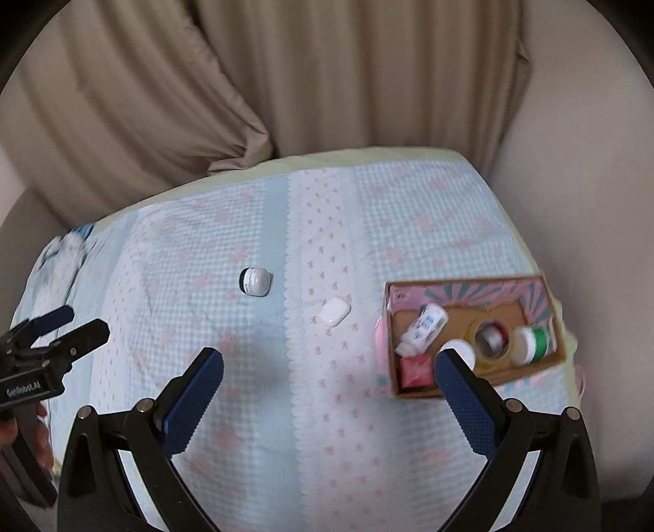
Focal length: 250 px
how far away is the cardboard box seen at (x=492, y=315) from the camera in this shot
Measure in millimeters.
around 401 millimeters
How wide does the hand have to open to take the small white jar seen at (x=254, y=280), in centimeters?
around 6.5 centimeters
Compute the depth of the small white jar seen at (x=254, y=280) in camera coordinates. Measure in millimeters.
around 462 millimeters
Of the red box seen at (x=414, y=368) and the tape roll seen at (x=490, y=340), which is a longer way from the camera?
the tape roll
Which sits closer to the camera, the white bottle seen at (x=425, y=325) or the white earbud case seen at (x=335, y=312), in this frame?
the white bottle
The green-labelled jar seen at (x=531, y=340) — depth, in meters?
around 0.304 meters
